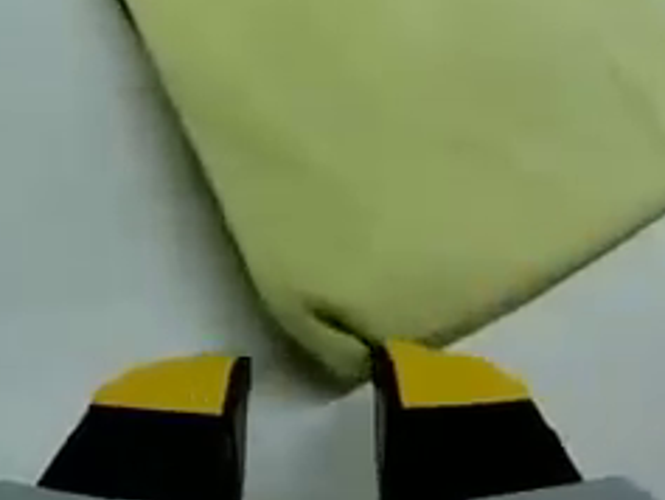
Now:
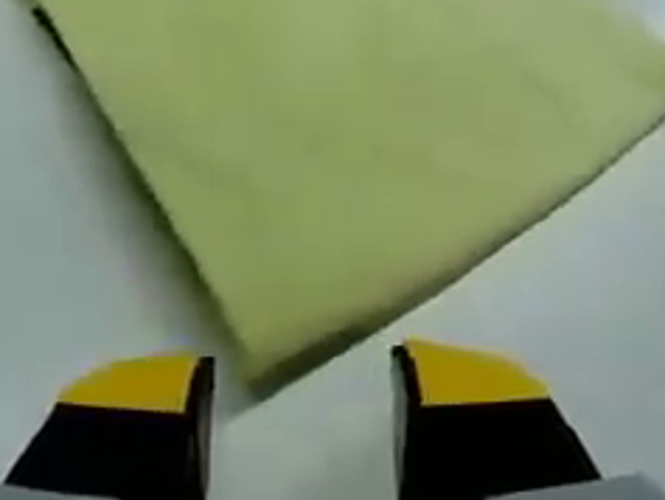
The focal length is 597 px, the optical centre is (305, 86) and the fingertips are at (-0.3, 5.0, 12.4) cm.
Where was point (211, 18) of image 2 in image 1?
out of view
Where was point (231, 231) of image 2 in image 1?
[300, 229]
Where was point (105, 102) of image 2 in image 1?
[167, 74]
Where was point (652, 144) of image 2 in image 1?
out of view
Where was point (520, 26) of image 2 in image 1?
[615, 33]
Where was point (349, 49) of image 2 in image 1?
[429, 40]
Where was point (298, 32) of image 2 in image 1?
[385, 17]
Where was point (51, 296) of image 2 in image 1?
[94, 285]
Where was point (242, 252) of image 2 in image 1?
[311, 253]
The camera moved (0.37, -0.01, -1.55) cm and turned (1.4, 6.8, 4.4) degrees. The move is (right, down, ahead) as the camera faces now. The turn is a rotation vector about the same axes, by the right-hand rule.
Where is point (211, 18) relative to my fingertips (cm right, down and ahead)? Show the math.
Match in image 1: out of view, so can't triangulate
Depth by eye: about 24.3 cm
Right of the camera = (x - centre x) * depth / focal length = (211 - 305) * 24.3 / 597 = -3.8 cm
Down from the camera = (y - centre y) * depth / focal length = (18 - 86) * 24.3 / 597 = -2.8 cm
Offset = (right, down, depth) - fingertips = (-3.8, -2.8, 24.3) - (-0.3, 5.0, 12.4) = (-3.5, -7.8, 11.9) cm
Between the fingers? no
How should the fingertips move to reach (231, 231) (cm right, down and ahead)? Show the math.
Match in image 1: (300, 229)
Lens distortion: too large to triangulate
Depth by eye: about 16.7 cm
Right of the camera = (x - centre x) * depth / focal length = (231 - 305) * 16.7 / 597 = -2.1 cm
Down from the camera = (y - centre y) * depth / focal length = (231 - 86) * 16.7 / 597 = 4.1 cm
Offset = (right, down, depth) - fingertips = (-2.1, 4.1, 16.7) - (-0.3, 5.0, 12.4) = (-1.8, -0.9, 4.3) cm
Between the fingers? no
